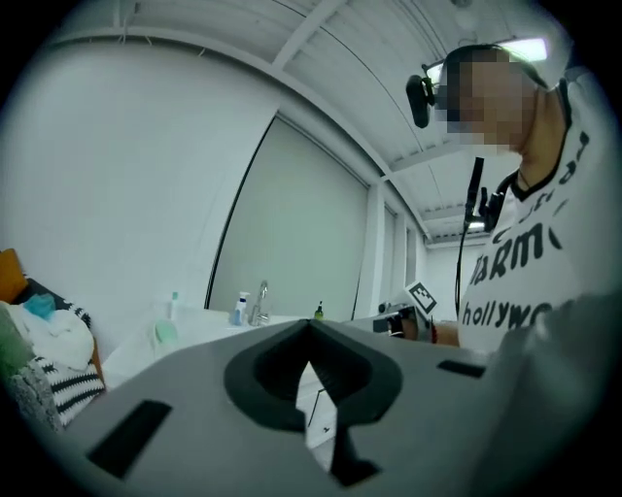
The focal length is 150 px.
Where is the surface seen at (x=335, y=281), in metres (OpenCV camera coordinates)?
(0.277, 0.333, 1.451)

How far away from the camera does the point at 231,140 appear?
0.743m

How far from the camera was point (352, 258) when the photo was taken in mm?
1648

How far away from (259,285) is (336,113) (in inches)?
69.15

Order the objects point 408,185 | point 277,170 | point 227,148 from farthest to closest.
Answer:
point 408,185 > point 277,170 > point 227,148

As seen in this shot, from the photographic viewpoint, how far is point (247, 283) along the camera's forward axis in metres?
0.928

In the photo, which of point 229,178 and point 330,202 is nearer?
point 229,178

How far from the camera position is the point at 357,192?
1823 mm

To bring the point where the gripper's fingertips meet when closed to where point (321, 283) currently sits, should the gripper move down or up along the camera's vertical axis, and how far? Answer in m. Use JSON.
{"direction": "down", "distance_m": 0.277}

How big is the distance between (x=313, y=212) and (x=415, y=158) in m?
1.641

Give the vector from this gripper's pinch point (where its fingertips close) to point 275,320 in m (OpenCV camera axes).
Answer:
(-0.204, 0.380, 0.701)

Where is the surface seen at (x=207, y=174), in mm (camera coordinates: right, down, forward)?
(-552, -407, 660)

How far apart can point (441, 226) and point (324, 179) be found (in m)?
3.627

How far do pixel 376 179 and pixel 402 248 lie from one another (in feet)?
4.260

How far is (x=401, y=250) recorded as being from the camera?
2337 mm

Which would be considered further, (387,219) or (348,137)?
(387,219)

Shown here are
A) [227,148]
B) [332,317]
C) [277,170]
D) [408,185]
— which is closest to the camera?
[227,148]

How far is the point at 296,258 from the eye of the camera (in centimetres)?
117.9

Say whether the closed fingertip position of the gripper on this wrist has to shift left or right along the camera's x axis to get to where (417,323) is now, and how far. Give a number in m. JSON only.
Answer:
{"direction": "right", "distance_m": 0.155}

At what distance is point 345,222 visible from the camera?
63.24 inches

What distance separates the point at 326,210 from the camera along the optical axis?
1419 mm

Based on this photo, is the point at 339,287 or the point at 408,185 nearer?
the point at 339,287

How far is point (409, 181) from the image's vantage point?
6.577ft

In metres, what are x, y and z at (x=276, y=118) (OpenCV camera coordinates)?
(-0.309, -1.258, 1.129)

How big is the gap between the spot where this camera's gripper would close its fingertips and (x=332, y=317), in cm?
147.8

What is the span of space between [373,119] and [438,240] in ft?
12.475

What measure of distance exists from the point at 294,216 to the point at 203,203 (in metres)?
0.695
